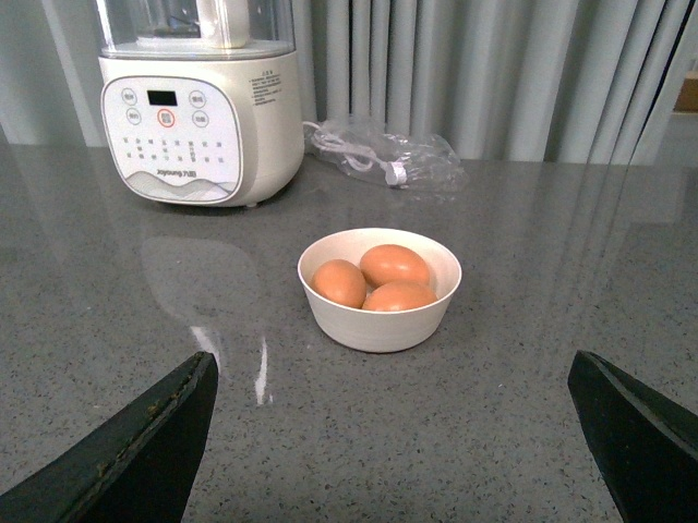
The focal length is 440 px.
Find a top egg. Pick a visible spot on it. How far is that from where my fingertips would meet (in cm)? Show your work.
Where the fingertips would meet: at (384, 364), depth ~ 10.0 cm
Top egg: at (395, 265), depth ~ 34.2 cm
Ahead = object depth - fingertip depth = 34.2 - 10.0 = 24.2 cm
Right of the fingertips ~ 2.8 cm
Down from the fingertips ~ -2.4 cm
Total distance = sqrt(ahead**2 + right**2 + down**2) = sqrt(24.2**2 + 2.8**2 + (-2.4)**2) = 24.5 cm
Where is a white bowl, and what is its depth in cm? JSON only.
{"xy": [381, 318], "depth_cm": 27.7}
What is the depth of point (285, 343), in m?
0.317
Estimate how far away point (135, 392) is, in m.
0.276
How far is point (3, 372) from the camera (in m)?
0.290
